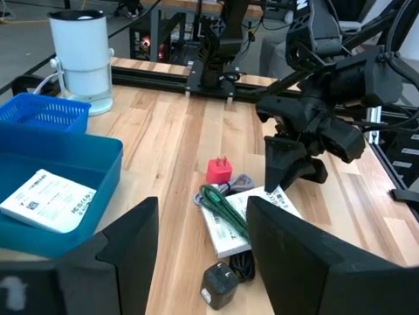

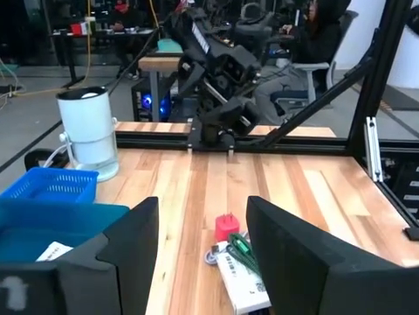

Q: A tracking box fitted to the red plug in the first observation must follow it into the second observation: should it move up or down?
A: down
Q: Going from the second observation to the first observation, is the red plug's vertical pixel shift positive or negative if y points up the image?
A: positive
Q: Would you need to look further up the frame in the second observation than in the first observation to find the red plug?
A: no
